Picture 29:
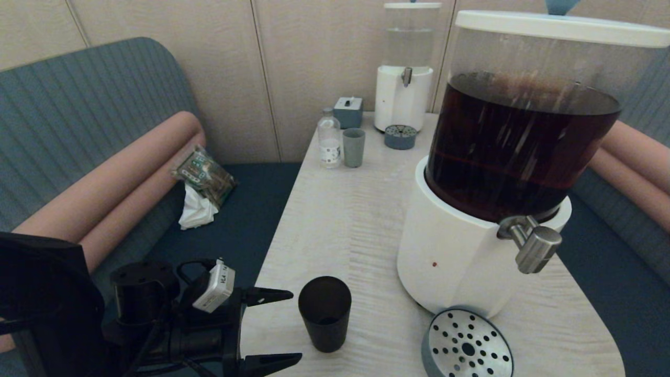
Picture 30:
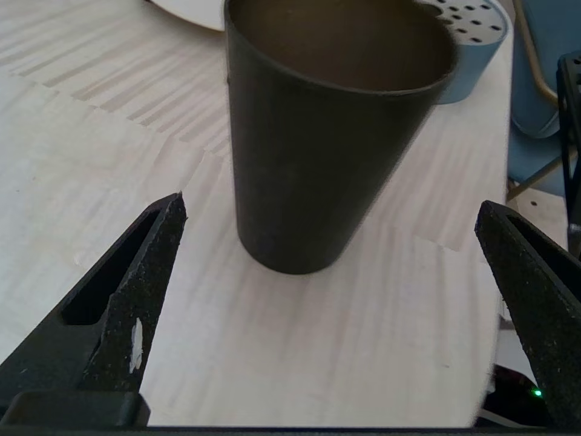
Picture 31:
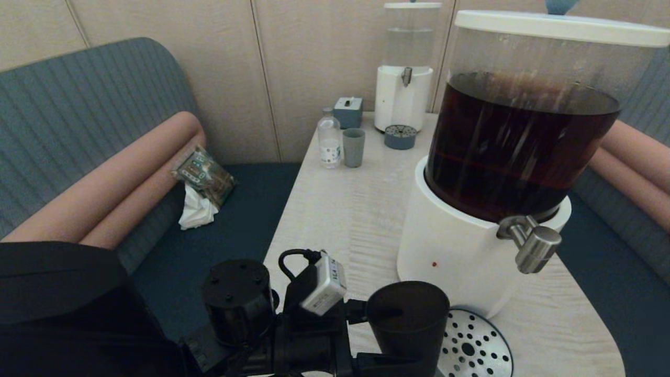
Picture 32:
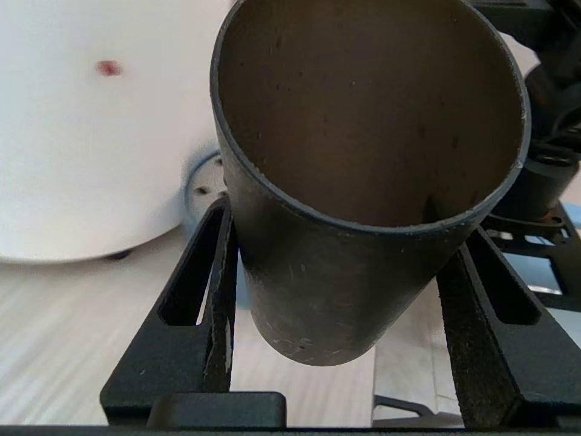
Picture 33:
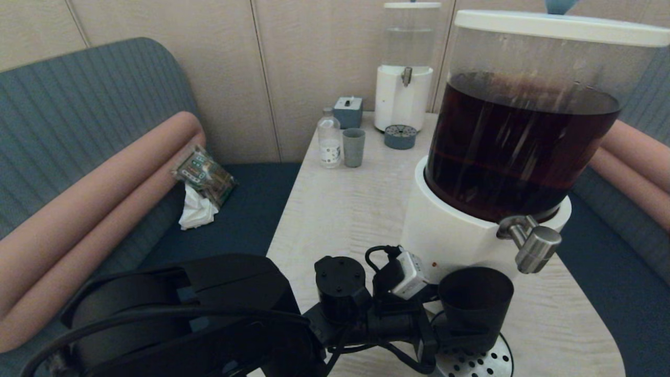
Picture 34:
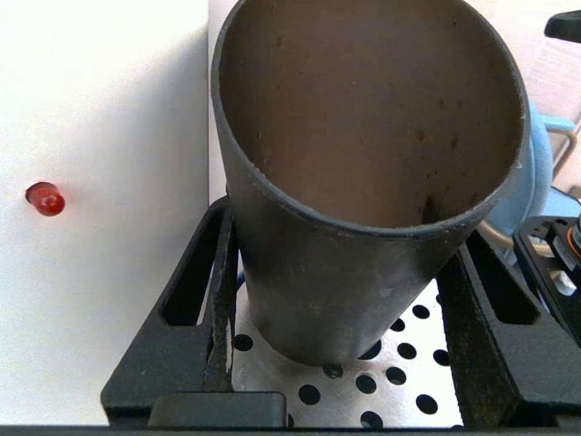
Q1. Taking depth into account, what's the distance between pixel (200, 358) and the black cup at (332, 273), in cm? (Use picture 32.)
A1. roughly 4.0 centimetres

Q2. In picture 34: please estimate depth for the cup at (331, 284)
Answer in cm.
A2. That's 11.0 centimetres.

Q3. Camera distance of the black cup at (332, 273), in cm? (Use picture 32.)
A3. Approximately 10.6 centimetres.

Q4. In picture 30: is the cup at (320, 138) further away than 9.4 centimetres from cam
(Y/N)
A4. Y.

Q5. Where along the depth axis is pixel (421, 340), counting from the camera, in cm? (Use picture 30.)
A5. Its depth is about 19.7 centimetres.

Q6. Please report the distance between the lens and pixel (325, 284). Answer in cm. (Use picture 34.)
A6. Close to 11.0 centimetres.

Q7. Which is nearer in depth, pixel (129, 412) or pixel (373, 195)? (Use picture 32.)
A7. I'd say pixel (129, 412).

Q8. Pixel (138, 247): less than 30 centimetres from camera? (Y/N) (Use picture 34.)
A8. Y.

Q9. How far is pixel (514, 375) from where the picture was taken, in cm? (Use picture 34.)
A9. Roughly 8.7 centimetres from the viewpoint.

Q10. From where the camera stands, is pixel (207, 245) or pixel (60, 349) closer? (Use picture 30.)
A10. I'd say pixel (60, 349).

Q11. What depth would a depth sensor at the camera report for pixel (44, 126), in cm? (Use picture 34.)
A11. Roughly 8.6 centimetres.

